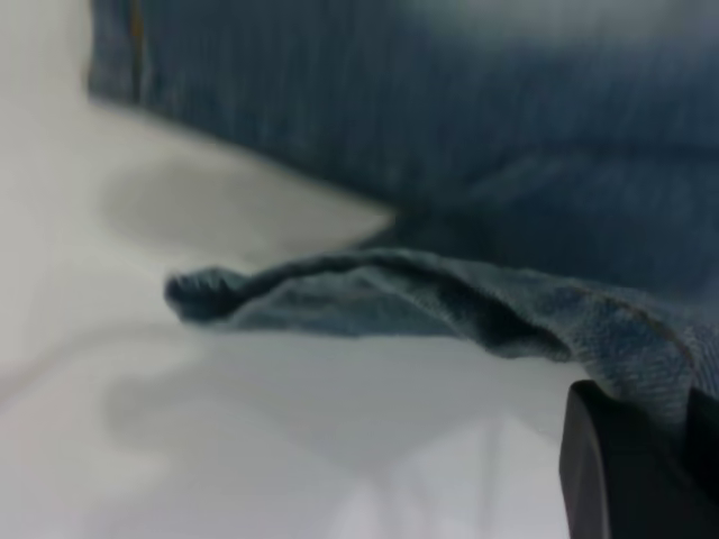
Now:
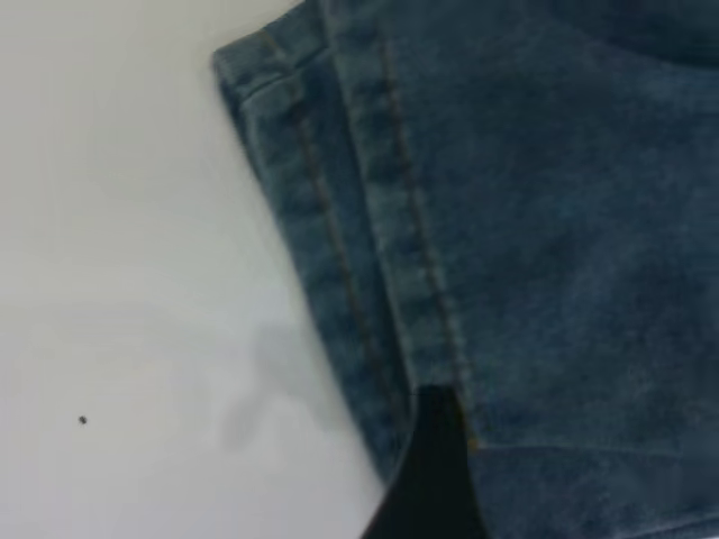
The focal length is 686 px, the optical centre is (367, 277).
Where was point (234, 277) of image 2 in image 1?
out of view
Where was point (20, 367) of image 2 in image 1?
out of view
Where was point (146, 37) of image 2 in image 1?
out of view
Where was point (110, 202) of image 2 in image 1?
out of view
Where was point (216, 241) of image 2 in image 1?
out of view
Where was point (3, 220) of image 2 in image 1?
out of view
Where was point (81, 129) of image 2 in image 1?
out of view
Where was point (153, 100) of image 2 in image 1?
out of view
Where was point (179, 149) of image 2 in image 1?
out of view
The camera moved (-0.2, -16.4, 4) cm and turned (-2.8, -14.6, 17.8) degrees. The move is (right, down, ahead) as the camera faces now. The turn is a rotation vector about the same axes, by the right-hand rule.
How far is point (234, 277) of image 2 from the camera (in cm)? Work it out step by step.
Match in image 1: out of view, so can't triangulate
Depth by eye ≈ 31.8 cm
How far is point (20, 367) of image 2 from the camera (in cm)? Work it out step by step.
Match in image 1: out of view, so can't triangulate
Depth by eye ≈ 34.1 cm
